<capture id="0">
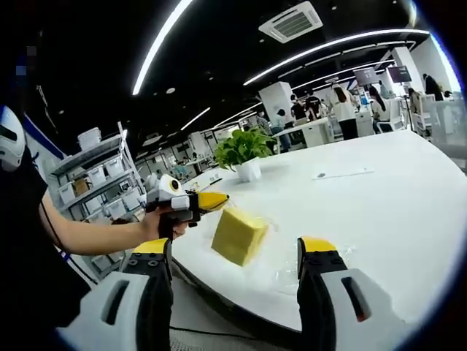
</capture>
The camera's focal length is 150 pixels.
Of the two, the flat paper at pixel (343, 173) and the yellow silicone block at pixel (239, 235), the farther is the flat paper.
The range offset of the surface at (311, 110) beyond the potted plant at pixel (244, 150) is 2.761 m.
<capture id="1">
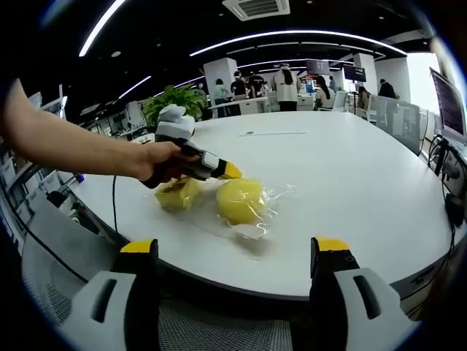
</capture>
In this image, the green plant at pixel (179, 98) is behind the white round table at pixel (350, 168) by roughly 0.452 m.
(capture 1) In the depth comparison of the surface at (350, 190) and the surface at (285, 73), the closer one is the surface at (350, 190).
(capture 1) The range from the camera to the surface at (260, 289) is 0.134 m.
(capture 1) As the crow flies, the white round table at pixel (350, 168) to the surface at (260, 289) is 0.322 m.
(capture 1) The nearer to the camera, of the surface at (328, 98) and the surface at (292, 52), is the surface at (328, 98).
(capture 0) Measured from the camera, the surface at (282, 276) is 0.253 m away.
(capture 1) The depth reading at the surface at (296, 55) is 4.611 m.
